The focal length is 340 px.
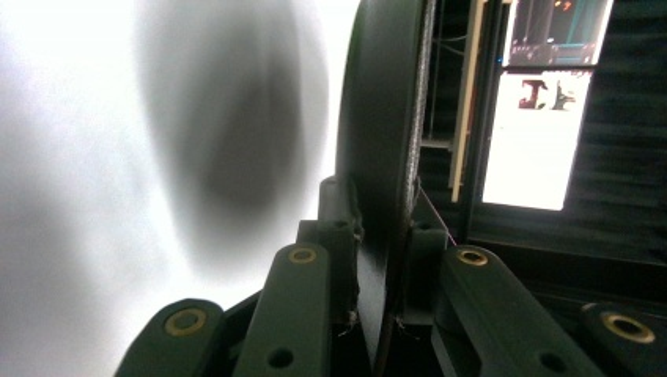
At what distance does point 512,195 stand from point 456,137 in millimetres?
625

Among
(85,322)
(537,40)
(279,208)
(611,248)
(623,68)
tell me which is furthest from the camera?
(611,248)

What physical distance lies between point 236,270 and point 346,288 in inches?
5.39

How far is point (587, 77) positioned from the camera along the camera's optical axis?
1.42m

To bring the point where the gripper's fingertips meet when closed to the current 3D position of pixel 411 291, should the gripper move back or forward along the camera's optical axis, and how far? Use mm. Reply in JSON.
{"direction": "back", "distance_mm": 29}

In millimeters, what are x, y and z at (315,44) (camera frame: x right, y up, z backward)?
(-13, 112, -264)

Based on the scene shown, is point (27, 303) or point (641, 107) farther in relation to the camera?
point (641, 107)

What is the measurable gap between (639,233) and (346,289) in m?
2.48

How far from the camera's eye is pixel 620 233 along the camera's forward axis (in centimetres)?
191.0

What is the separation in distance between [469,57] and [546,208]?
94.4cm

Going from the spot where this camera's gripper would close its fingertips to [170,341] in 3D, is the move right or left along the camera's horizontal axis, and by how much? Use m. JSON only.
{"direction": "left", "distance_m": 0.035}

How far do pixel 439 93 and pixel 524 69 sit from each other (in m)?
0.45

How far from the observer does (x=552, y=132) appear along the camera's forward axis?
1.54 meters

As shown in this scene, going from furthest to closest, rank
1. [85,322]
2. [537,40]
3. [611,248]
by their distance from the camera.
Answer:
1. [611,248]
2. [537,40]
3. [85,322]

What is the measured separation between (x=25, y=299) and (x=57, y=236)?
2.0cm

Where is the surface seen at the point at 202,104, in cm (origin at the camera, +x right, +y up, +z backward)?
(-6.2, 4.0, -16.1)

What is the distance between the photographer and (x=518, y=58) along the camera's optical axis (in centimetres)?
145.1

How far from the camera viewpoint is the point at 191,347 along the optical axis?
0.05 meters

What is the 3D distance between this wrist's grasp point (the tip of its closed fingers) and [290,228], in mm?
161

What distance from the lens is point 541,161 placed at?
1.60m

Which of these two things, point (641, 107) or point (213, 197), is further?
point (641, 107)

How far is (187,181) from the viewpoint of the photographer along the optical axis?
0.16 m

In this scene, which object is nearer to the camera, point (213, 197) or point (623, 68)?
point (213, 197)

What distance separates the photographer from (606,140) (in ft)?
5.85

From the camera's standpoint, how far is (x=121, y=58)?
0.12m

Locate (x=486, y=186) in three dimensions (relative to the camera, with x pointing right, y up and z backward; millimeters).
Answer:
(772, 16, -1698)

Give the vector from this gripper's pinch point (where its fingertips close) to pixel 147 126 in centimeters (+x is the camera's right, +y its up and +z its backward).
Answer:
(-8.3, 3.3, -2.3)
